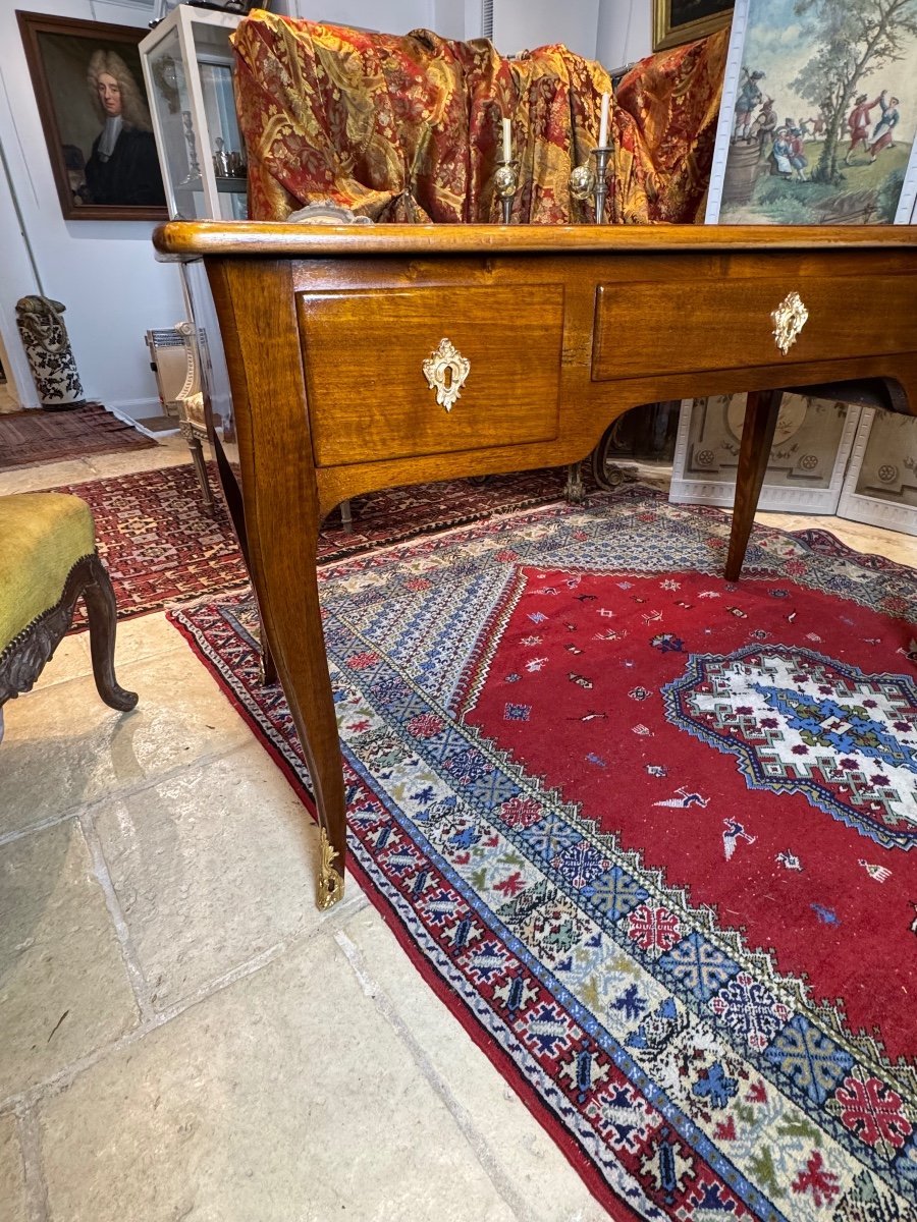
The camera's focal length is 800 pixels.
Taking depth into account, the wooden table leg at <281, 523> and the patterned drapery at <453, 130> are 82.0 inches apart.
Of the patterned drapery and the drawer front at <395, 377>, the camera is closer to the drawer front.
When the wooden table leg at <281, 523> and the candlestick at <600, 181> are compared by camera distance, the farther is the candlestick.
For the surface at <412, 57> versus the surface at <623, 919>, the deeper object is the surface at <412, 57>.
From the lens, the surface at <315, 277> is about 35.7 inches away.
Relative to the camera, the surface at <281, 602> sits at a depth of 40.0 inches.
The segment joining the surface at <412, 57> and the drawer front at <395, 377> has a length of 79.9 inches.
